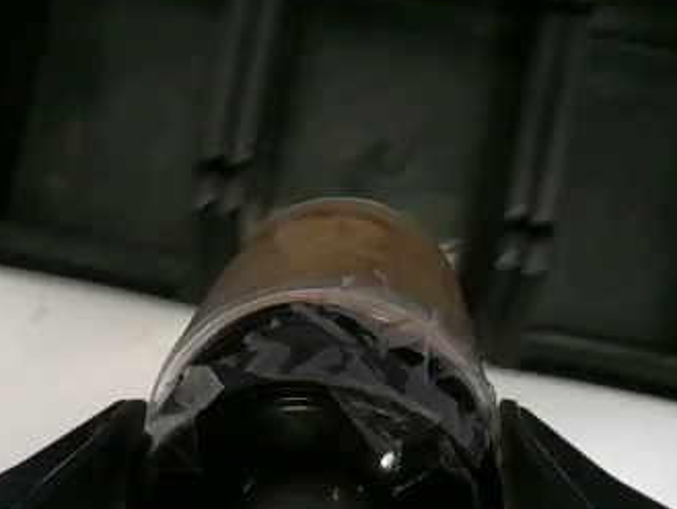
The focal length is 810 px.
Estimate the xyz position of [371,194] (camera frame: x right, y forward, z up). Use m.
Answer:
(0.016, 0.393, 0.028)

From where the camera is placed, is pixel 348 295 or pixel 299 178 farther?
pixel 299 178

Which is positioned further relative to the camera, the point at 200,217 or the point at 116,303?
the point at 116,303

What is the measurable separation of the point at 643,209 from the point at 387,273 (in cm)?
27.9

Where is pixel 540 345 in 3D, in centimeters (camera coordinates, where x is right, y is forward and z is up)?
(8.7, 34.6, -3.9)

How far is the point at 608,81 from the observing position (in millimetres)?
397

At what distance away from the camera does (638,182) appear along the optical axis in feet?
1.28

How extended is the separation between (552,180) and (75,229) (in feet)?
0.73

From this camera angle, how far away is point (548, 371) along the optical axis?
355 millimetres

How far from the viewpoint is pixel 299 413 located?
0.366 ft

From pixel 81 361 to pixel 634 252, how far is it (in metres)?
0.27

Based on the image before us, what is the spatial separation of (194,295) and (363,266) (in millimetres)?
216

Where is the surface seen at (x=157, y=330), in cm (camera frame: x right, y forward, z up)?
(-8.7, 38.9, -3.7)

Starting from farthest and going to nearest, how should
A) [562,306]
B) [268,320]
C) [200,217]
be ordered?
1. [562,306]
2. [200,217]
3. [268,320]

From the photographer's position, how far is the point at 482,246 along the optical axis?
0.35m

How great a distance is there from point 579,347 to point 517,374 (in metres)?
0.05

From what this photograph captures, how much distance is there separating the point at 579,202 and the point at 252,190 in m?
0.16

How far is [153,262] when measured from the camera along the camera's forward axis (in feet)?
1.14

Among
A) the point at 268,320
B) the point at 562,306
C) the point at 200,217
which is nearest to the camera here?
the point at 268,320

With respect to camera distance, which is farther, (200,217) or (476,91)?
(476,91)

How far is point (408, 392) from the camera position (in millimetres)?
116

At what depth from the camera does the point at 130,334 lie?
0.39 m

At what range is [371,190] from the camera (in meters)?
0.39
